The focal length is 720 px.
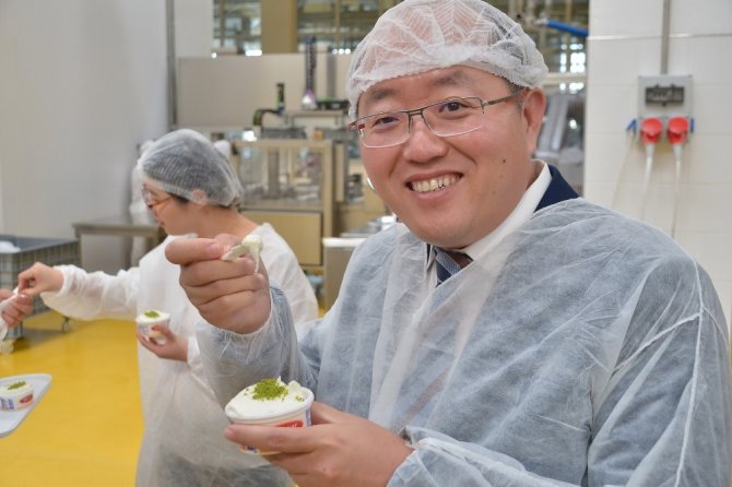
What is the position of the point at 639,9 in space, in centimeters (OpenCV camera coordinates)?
(102, -87, 266)

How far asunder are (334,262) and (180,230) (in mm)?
1105

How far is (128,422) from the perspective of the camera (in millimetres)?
3137

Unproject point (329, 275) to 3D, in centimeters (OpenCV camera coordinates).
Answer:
(-16, 14, 313)

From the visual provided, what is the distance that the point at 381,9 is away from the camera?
25.2 ft

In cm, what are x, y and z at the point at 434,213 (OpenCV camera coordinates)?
(9, -4, 99)

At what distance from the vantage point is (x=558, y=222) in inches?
39.4

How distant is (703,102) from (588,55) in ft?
1.48

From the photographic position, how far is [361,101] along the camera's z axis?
3.55 ft

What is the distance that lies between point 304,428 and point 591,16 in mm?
2378

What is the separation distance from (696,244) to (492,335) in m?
2.07

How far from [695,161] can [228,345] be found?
86.4 inches

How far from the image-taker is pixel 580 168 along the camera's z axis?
4.29m

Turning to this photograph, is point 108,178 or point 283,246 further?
point 108,178

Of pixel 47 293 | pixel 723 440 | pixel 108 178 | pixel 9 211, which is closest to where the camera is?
pixel 723 440

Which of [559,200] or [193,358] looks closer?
[559,200]

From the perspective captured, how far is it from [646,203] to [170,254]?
2.22 meters

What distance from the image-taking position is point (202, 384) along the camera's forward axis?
1.76 m

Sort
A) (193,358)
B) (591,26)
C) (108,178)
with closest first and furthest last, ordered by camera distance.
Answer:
(193,358), (591,26), (108,178)

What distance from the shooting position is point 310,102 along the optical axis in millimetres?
5254

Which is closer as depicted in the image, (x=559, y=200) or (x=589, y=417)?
(x=589, y=417)

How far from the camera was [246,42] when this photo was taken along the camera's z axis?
9.40 meters

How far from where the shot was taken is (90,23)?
527cm
